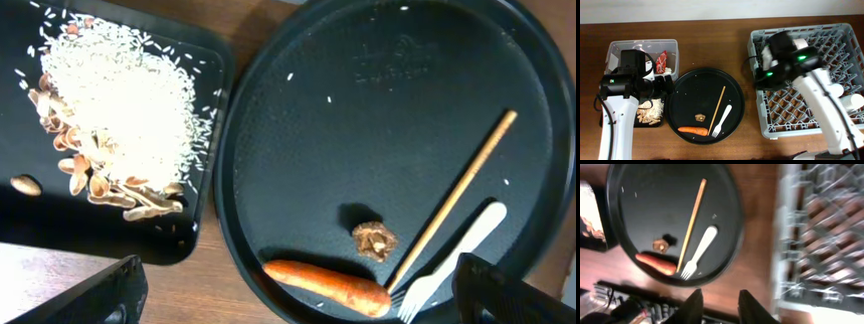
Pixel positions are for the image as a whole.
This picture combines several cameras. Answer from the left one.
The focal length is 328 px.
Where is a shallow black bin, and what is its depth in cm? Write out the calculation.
Location: (9, 192)
Opposite edges: (73, 250), (110, 4)
Size in pixels = √((110 − 73)² + (250 − 4)²) = 249 px
Physical size ≈ 19.6 cm
Distance from the camera = focal length × physical size / size in pixels = 328 × 19.6 / 249 = 25.8 cm
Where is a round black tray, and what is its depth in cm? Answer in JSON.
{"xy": [543, 95], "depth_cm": 33.3}
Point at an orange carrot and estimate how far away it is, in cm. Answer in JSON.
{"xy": [326, 285], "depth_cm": 31.0}
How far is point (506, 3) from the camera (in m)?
0.290
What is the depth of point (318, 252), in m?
0.326
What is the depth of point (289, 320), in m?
0.316
